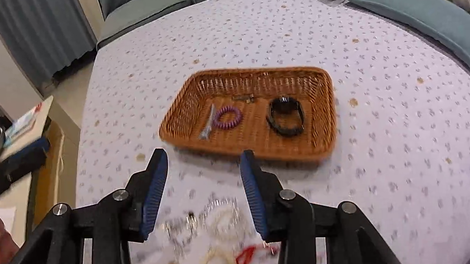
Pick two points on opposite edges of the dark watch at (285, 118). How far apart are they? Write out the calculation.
True size ~ 6.5 cm
Edge pixels: (284, 136), (287, 96)
Apparent size = sqrt((287 - 284)**2 + (136 - 96)**2) = 40 px
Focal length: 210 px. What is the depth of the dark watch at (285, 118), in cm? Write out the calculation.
Depth = focal length * true size / apparent size = 210 * 6.5 / 40 = 34.1 cm
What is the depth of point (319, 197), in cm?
24.6
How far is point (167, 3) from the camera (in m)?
1.368
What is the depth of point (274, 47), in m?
0.550
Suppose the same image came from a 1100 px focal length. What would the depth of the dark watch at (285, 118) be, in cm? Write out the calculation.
Depth = focal length * true size / apparent size = 1100 * 6.5 / 40 = 178.8 cm
